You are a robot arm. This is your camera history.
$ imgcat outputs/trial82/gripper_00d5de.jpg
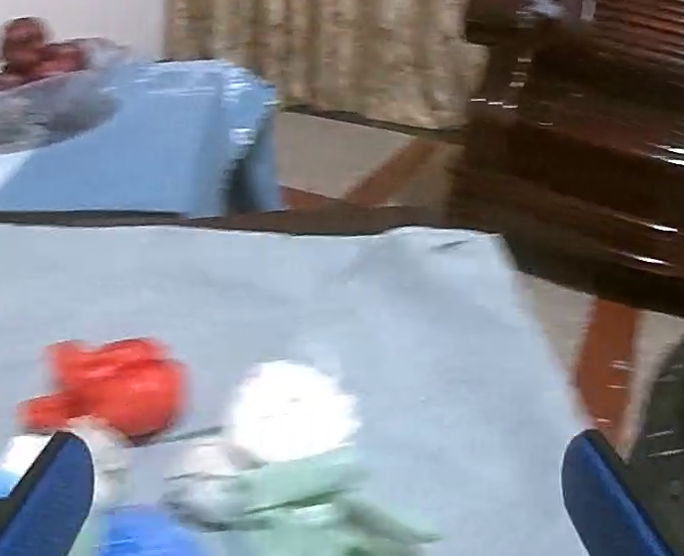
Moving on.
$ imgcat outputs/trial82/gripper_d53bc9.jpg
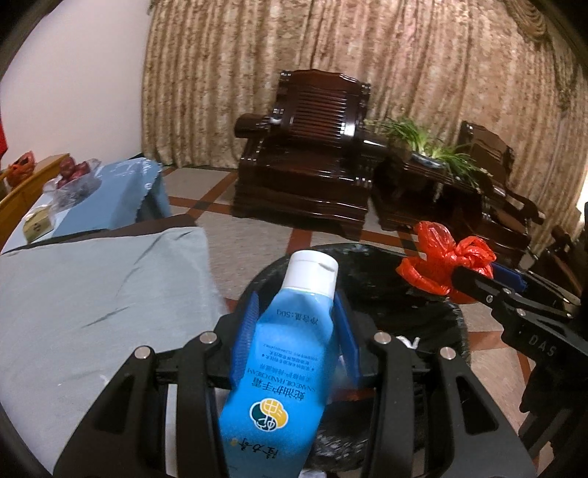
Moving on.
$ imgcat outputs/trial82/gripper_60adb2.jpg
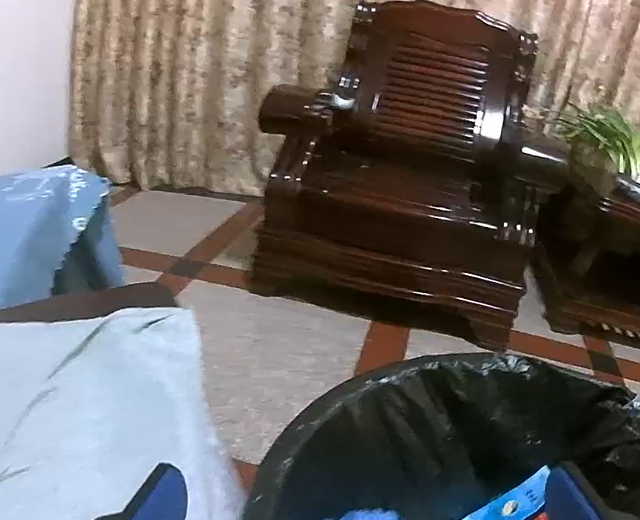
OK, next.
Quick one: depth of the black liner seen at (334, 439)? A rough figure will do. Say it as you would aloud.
thirty-one centimetres
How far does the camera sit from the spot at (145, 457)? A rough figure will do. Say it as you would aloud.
twenty-eight centimetres
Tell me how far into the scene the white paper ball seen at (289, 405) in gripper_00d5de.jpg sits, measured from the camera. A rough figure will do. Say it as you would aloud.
twenty-nine centimetres
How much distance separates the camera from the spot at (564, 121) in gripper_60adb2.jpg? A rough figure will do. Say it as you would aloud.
one hundred fifty-six centimetres
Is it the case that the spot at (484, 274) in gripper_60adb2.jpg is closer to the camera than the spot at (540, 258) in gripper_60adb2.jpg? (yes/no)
yes
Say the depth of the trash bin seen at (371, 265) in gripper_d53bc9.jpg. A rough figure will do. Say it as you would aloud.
thirty-nine centimetres
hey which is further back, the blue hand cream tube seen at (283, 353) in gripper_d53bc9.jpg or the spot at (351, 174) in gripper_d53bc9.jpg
the spot at (351, 174) in gripper_d53bc9.jpg
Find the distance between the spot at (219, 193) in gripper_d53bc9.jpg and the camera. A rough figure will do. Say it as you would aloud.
one hundred sixty-five centimetres
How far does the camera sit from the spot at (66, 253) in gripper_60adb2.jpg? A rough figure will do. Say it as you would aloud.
eighty-two centimetres
